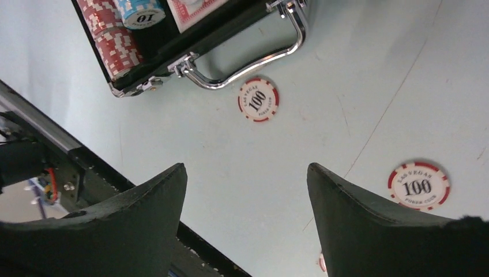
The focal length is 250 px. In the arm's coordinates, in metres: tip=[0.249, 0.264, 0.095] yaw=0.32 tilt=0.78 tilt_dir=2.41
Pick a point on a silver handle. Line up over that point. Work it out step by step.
Silver handle: pixel (199, 79)
Where the gripper would land: (290, 137)
Gap right in the picture ≈ -0.080 m
Gap up in the picture ≈ 0.053 m
Picture right, in the arm's axes = (cos(yaw), sin(yaw)) = (cos(0.32), sin(0.32)) = (0.949, 0.315)
Picture up, in the arm's axes = (-sin(yaw), cos(yaw)) = (-0.315, 0.949)
Move = gap right · picture right + gap up · picture up = -0.080 · (0.949, 0.315) + 0.053 · (-0.315, 0.949) = (-0.093, 0.025) m
Goal = tip + move = (0.249, 0.264) + (-0.093, 0.025) = (0.156, 0.289) m
Distance to move = √((-0.093)² + 0.025²) = 0.096 m
Lined up before the move (within 0.02 m)? 0.096 ≥ 0.02, so no
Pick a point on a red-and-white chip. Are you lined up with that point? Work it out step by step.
Red-and-white chip: pixel (418, 186)
Where the gripper would land: (290, 137)
Gap right in the picture ≈ 0.103 m
Gap up in the picture ≈ -0.031 m
Picture right, in the arm's axes = (cos(yaw), sin(yaw)) = (cos(0.32), sin(0.32)) = (0.949, 0.315)
Picture up, in the arm's axes = (-sin(yaw), cos(yaw)) = (-0.315, 0.949)
Move = gap right · picture right + gap up · picture up = 0.103 · (0.949, 0.315) + (-0.031) · (-0.315, 0.949) = (0.108, 0.003) m
Goal = tip + move = (0.249, 0.264) + (0.108, 0.003) = (0.357, 0.267) m
Distance to move = √(0.108² + 0.003²) = 0.108 m
Lined up (within 0.02 m)? 0.108 ≥ 0.02, so no
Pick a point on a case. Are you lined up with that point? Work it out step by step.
Case: pixel (173, 49)
Where the gripper would land: (290, 137)
Gap right in the picture ≈ -0.089 m
Gap up in the picture ≈ 0.078 m
Picture right, in the arm's axes = (cos(yaw), sin(yaw)) = (cos(0.32), sin(0.32)) = (0.949, 0.315)
Picture up, in the arm's axes = (-sin(yaw), cos(yaw)) = (-0.315, 0.949)
Move = gap right · picture right + gap up · picture up = -0.089 · (0.949, 0.315) + 0.078 · (-0.315, 0.949) = (-0.109, 0.046) m
Goal = tip + move = (0.249, 0.264) + (-0.109, 0.046) = (0.140, 0.310) m
Distance to move = √((-0.109)² + 0.046²) = 0.118 m
Lined up (within 0.02 m)? 0.118 ≥ 0.02, so no
